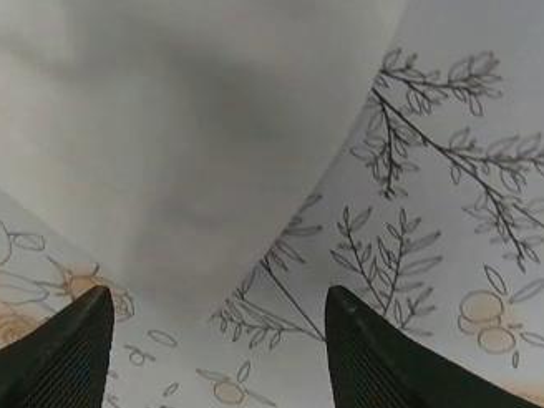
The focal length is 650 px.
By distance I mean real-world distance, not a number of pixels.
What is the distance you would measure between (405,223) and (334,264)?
2.0 centimetres

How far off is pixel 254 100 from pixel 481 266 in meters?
0.060

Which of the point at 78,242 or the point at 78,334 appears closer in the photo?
the point at 78,334

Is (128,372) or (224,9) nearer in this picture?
(224,9)

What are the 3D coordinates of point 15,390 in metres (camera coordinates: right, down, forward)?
(-0.034, 0.025, 0.083)

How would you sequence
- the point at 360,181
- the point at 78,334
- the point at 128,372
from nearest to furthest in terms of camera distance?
1. the point at 78,334
2. the point at 360,181
3. the point at 128,372

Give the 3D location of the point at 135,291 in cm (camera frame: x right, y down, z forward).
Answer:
(-3.7, 2.3, 17.2)

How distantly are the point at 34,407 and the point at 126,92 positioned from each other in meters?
0.072

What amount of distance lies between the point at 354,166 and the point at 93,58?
59 millimetres

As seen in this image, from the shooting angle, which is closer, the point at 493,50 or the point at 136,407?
the point at 493,50

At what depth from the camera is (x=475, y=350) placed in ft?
0.514

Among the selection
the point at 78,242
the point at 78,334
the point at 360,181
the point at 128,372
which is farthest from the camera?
the point at 128,372

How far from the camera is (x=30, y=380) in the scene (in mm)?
88

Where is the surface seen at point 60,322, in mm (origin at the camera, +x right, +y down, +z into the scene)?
(-39, 22, 116)

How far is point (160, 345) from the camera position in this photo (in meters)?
0.182

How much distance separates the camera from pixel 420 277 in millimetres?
148

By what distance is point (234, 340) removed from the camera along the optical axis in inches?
6.84

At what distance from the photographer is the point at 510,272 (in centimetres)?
14.2

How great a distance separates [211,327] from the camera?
173 millimetres

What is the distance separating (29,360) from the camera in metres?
0.095

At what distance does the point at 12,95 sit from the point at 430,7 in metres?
0.092

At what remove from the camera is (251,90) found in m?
0.131

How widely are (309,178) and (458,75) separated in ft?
0.121
